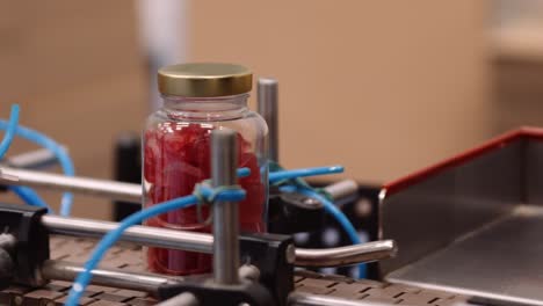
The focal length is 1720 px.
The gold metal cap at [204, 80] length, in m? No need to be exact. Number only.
0.06
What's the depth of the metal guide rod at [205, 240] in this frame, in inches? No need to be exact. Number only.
39
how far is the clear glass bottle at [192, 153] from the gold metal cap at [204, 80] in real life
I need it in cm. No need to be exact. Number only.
5
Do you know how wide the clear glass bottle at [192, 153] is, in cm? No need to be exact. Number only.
7
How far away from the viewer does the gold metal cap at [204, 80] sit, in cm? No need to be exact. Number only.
100
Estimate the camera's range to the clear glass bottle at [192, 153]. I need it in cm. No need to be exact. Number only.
102
